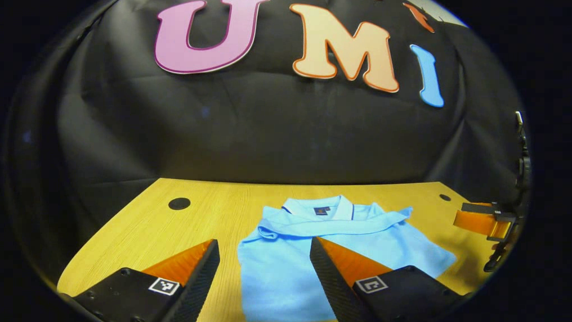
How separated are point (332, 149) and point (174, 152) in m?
0.434

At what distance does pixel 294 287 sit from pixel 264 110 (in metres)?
0.404

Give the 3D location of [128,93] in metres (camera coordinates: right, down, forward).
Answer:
(-0.416, -0.219, 0.314)

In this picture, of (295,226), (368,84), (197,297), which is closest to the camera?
(197,297)

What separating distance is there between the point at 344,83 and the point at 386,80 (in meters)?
0.151

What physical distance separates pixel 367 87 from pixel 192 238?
0.566 meters

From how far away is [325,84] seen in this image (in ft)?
1.330

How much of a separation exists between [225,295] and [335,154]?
0.444 metres

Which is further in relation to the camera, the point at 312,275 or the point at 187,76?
the point at 187,76

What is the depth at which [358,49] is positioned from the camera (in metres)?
0.376

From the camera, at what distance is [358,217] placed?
1.176ft

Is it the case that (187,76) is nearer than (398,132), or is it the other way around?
(187,76)

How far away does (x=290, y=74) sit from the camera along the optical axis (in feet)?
1.265

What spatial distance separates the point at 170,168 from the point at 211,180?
0.442 feet

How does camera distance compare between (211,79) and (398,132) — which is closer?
(211,79)

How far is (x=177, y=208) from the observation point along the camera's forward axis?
0.336m

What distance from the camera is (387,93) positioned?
43.6cm

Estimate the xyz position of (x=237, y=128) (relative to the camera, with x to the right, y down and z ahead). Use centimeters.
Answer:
(-11.8, -9.3, 42.5)

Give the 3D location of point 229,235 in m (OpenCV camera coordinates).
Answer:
(-0.097, 0.149, 0.282)

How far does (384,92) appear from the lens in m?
0.433

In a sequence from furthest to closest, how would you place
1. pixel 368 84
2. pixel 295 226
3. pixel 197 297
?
pixel 368 84, pixel 295 226, pixel 197 297

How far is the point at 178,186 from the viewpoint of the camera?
43.7cm

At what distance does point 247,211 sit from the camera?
14.41 inches
